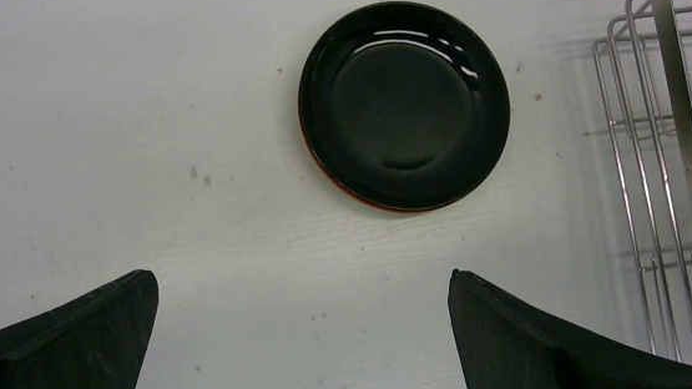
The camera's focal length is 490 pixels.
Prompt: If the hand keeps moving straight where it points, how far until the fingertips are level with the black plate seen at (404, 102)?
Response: The forward distance from the fingertips along the approach axis to the black plate seen at (404, 102) is 20.7 cm.

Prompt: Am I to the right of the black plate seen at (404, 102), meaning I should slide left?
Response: No.

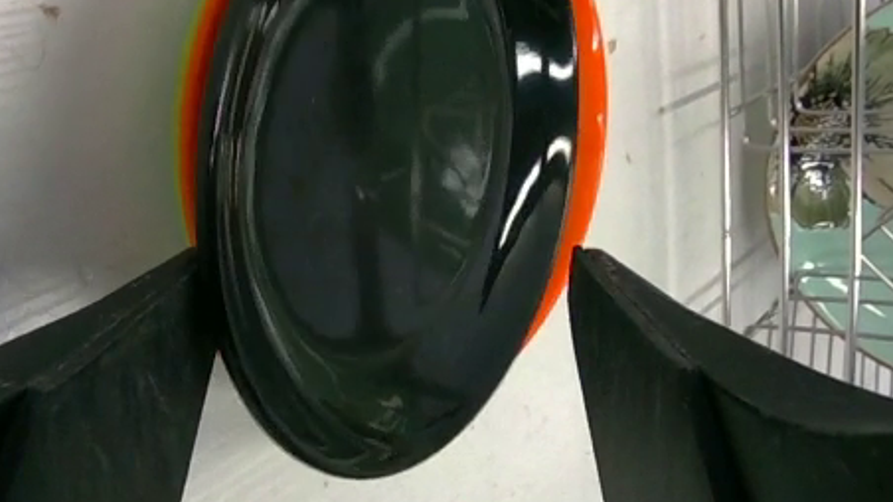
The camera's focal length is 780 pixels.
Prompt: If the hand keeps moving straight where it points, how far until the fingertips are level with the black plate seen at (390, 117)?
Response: The forward distance from the fingertips along the approach axis to the black plate seen at (390, 117) is 4.4 cm.

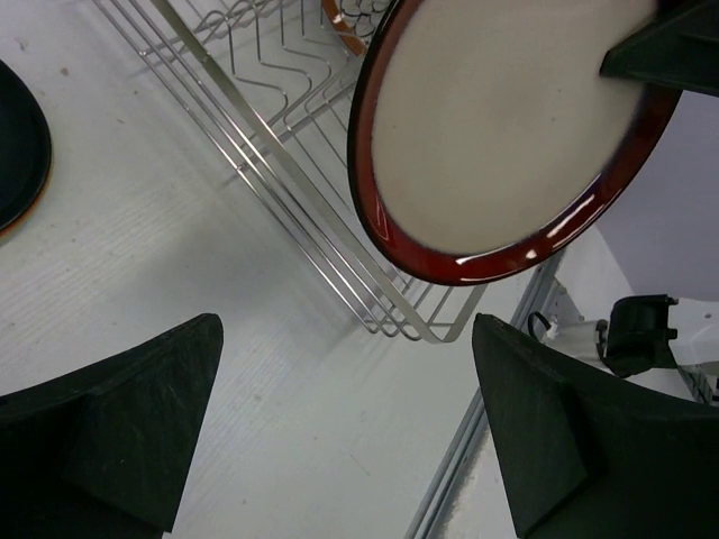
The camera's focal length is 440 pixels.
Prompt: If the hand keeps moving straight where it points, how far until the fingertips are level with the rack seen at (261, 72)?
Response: The forward distance from the fingertips along the approach axis to the rack seen at (261, 72) is 33.6 cm.

